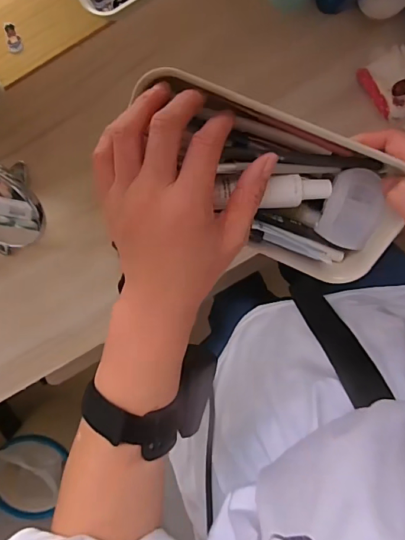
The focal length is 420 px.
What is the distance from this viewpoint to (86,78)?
0.486 metres

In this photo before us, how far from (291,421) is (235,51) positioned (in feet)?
1.396

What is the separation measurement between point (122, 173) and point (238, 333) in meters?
0.298

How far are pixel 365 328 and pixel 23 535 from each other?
12.47 inches

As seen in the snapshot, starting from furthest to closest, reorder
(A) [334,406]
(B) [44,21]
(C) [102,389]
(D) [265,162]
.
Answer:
(B) [44,21], (A) [334,406], (C) [102,389], (D) [265,162]

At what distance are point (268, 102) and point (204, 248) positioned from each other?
36.4 cm

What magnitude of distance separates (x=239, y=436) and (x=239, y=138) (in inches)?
10.08

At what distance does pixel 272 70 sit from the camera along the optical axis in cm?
51.7

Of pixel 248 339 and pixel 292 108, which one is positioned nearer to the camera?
pixel 248 339

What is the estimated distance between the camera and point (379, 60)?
1.545 feet

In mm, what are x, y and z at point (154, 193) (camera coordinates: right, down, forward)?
(-28, -45, 236)

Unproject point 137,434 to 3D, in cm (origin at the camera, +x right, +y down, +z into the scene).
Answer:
(-4.4, 10.7, 29.5)

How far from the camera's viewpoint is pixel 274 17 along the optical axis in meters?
0.484

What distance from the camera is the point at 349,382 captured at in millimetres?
354

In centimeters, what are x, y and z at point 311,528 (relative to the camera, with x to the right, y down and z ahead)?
(5.0, 12.0, 22.2)

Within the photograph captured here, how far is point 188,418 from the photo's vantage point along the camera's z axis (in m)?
0.353

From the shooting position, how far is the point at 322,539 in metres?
0.212

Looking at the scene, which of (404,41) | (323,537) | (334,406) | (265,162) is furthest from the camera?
(404,41)

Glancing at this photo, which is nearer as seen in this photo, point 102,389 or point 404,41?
point 102,389

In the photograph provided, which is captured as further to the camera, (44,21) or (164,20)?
(164,20)

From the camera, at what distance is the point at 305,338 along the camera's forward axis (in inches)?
16.85

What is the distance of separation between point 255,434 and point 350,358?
0.102 metres

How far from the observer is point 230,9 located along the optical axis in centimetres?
47.9
